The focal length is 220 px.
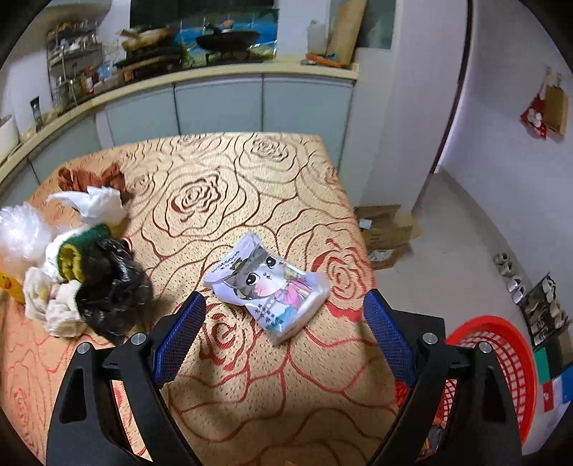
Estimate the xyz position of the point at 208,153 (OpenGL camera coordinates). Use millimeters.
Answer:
(-109, 116, -288)

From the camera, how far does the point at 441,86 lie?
1.631 feet

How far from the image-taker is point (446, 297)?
86.7 cm

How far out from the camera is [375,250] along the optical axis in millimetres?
877

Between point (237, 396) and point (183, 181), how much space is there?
0.229 metres

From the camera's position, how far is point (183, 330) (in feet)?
0.275

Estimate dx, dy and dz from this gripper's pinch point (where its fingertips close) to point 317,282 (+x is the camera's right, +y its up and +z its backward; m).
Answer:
(0.018, 0.009, 0.004)

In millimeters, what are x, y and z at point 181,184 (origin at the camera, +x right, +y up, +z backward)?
(-120, 59, -233)

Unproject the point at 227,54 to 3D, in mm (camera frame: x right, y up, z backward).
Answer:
(-280, 881, -779)

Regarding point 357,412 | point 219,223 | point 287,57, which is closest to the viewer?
point 357,412

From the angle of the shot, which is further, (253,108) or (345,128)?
(345,128)

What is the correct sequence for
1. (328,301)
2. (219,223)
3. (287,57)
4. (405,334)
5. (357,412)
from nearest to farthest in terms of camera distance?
1. (405,334)
2. (357,412)
3. (328,301)
4. (219,223)
5. (287,57)

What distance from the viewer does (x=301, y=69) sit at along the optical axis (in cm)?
68.3

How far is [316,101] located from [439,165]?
175.4 centimetres

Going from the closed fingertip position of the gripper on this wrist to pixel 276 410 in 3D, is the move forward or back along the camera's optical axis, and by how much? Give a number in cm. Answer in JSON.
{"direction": "back", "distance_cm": 3.4}

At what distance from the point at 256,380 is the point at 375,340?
8.0 cm

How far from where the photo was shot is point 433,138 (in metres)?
0.664

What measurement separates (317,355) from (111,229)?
0.205 m

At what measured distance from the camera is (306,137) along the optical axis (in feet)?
1.116

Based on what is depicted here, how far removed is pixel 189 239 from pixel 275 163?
0.492 feet

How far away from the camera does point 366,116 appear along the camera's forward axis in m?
0.717

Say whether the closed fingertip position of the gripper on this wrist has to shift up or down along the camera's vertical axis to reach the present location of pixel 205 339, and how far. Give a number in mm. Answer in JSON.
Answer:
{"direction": "down", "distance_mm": 29}

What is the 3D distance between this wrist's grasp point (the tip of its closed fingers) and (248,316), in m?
0.031

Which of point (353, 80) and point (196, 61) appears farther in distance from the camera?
point (196, 61)

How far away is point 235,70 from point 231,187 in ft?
2.387

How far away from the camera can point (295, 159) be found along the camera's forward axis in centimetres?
28.4
